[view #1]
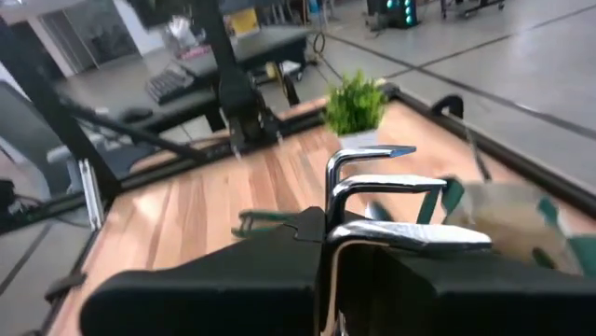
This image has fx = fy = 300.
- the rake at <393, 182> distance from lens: 8.7 cm
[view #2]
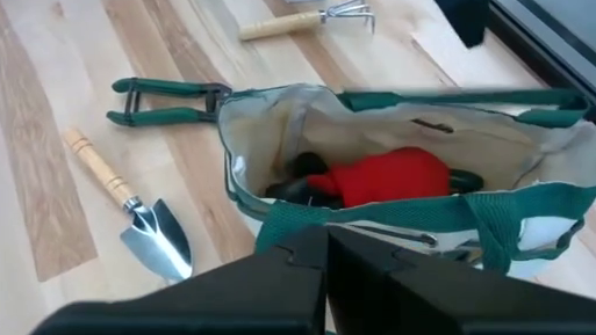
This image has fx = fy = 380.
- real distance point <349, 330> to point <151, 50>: 40.9 cm
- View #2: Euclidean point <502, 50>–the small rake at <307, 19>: 23.3 cm
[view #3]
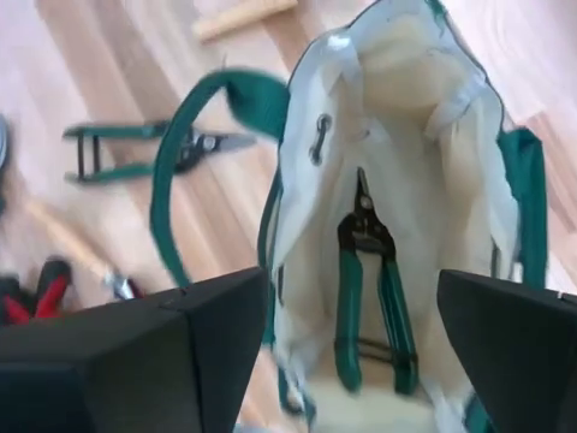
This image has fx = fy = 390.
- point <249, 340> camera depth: 9.1 cm
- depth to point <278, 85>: 17.1 cm
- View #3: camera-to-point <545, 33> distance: 28.1 cm
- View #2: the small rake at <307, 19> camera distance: 42.5 cm
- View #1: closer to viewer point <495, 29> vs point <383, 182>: point <383, 182>
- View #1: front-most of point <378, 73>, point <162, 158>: point <162, 158>
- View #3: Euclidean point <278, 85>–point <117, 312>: 13.2 cm
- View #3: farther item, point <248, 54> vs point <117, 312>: point <248, 54>
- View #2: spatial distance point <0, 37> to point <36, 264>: 27.4 cm
